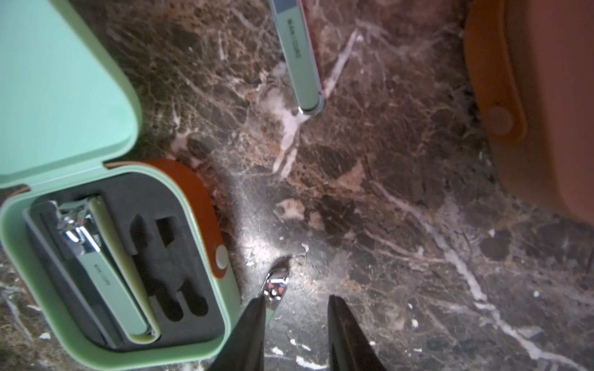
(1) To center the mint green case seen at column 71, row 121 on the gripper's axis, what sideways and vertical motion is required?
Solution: Left: 0.095 m, up: 0.073 m.
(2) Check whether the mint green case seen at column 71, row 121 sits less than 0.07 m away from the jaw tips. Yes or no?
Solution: No.
